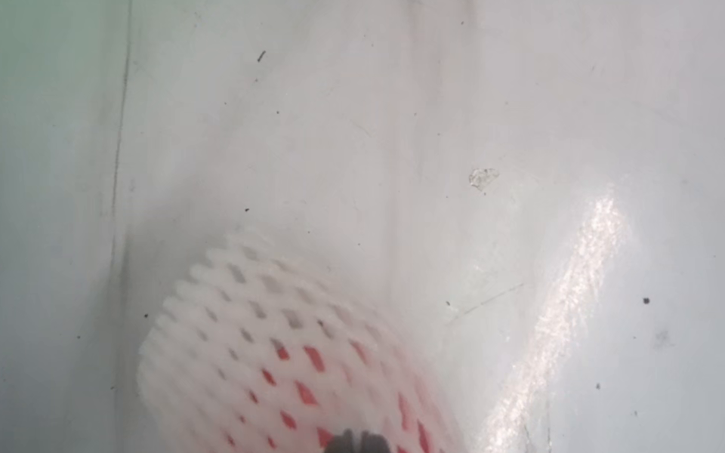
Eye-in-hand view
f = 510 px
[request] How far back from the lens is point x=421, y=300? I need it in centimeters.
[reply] 18.2 centimeters or so.
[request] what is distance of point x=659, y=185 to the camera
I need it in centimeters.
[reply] Point x=659, y=185 sits about 19.3 centimeters away.
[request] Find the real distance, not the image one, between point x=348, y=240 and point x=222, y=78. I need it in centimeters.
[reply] About 7.1 centimeters.
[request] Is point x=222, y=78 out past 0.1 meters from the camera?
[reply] yep
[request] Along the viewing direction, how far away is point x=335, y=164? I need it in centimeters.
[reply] Point x=335, y=164 sits about 18.2 centimeters away.
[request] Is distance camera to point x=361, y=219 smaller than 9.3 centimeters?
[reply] nope
